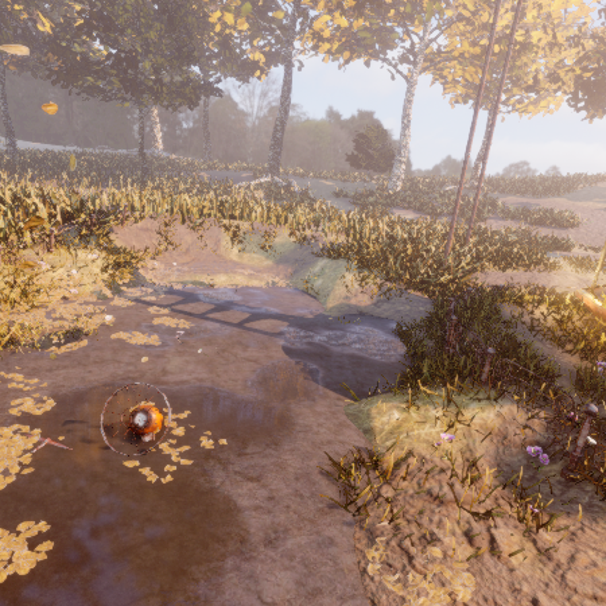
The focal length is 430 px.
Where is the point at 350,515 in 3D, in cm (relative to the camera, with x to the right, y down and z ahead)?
(58, 262, 525)

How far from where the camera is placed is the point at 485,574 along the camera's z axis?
4409mm

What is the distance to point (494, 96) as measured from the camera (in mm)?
44294

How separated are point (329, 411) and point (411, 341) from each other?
16.6 feet

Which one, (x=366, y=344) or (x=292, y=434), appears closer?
(x=292, y=434)

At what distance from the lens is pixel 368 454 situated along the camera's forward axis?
6.55 meters

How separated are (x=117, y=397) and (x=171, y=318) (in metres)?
4.54

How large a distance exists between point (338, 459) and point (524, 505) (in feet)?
8.15

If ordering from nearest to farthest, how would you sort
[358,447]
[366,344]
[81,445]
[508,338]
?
[81,445]
[358,447]
[508,338]
[366,344]

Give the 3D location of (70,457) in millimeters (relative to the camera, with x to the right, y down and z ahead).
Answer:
(-3141, 2087, 5627)

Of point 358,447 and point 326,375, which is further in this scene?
point 326,375

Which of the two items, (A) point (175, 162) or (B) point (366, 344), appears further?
(A) point (175, 162)

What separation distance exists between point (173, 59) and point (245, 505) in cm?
4168

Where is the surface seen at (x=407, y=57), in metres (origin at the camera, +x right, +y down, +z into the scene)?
(11.61, -27.51, 49.87)

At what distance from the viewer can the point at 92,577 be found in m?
3.99

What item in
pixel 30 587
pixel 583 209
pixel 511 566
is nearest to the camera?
pixel 30 587

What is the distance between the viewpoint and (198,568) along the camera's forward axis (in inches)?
167

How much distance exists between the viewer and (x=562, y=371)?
8811mm

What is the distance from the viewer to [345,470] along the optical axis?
5992 millimetres

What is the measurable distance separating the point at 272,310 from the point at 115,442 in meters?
7.85

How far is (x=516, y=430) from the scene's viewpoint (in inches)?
268

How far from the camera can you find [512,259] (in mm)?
19050

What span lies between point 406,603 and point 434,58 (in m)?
56.6
